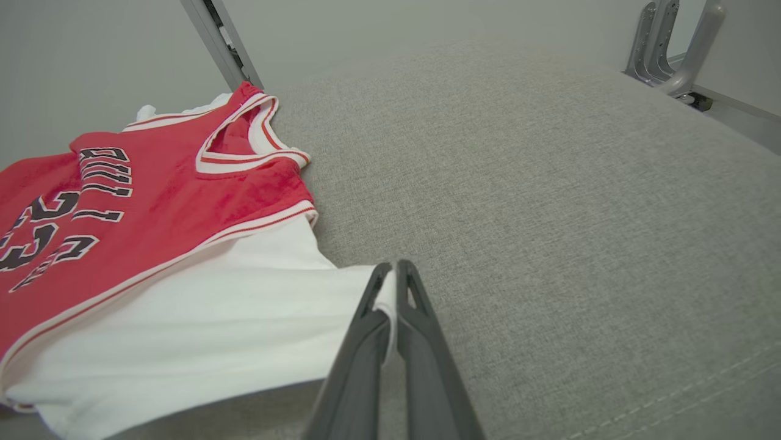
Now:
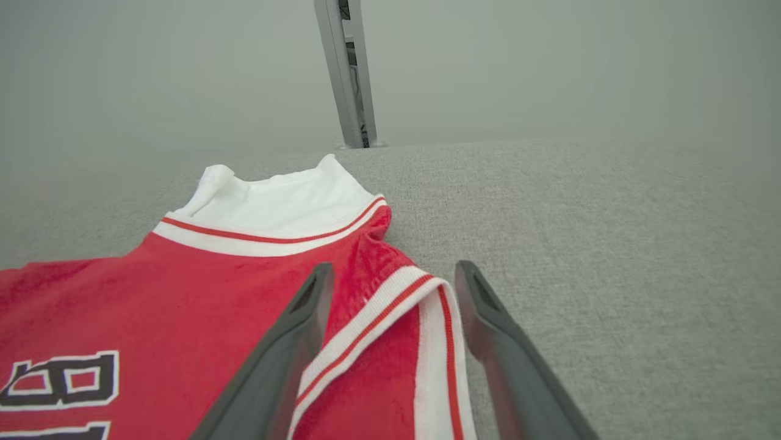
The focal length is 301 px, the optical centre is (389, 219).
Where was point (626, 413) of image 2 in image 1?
[358, 135]
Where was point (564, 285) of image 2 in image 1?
[344, 106]
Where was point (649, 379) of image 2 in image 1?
[374, 122]
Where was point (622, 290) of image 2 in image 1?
[374, 99]
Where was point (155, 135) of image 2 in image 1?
hidden
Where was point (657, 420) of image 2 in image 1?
[372, 133]
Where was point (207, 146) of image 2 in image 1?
hidden
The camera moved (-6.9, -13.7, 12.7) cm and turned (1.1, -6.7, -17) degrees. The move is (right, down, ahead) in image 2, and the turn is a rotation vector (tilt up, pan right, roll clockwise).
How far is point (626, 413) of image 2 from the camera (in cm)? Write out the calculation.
In image 1: (358, 135)
Lens distortion: too large to triangulate
Depth: about 11.2 cm
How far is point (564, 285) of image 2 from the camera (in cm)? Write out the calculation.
In image 1: (344, 106)
Lens distortion: small
With the camera's turn undone = (344, 106) rotated by (-1.1, 6.7, 17) degrees = (413, 110)
Parallax in y = 110 - 285 = -175 px
Pixels from centre = 110 - 219 = -109 px
Depth = (focal length * move down - pixels from centre * move ahead) / parallax = (301 * (-13.7) - (-109) * 12.7) / (-175) = (-4123.7 - (-1384.3)) / (-175) = -2739.4 / (-175) = 15.7 cm
